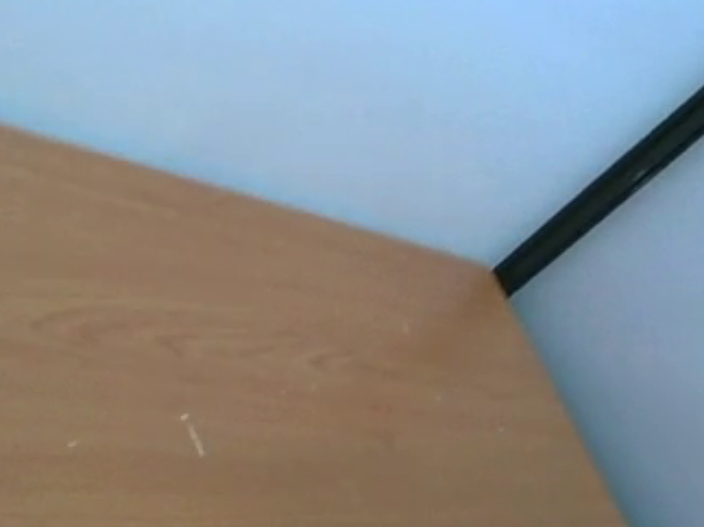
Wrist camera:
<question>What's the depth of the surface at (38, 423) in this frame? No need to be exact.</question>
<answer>49cm</answer>
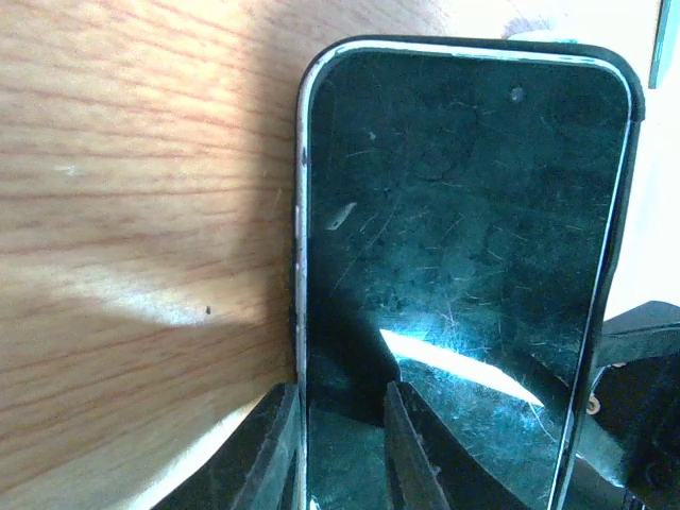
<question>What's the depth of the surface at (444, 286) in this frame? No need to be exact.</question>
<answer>9cm</answer>
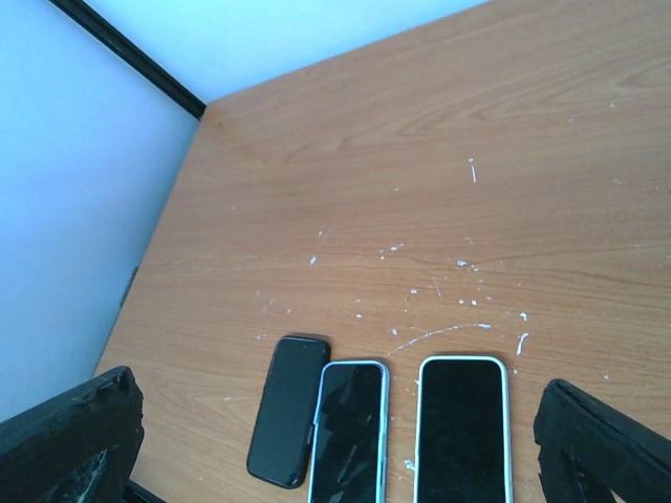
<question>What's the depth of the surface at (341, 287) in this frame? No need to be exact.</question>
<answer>48cm</answer>
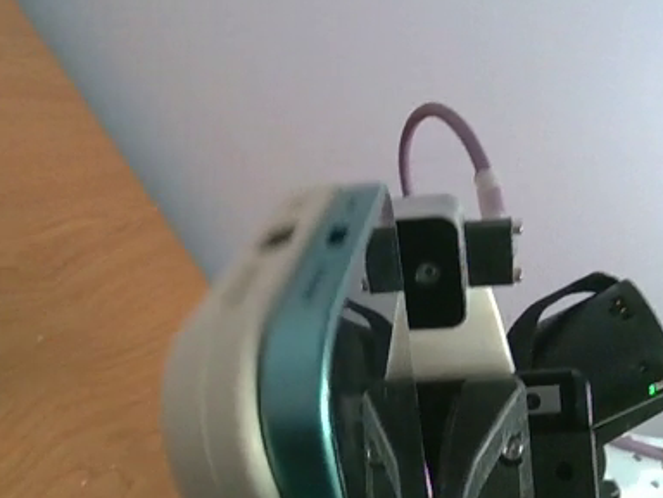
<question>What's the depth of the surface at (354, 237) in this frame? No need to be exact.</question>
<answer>9cm</answer>
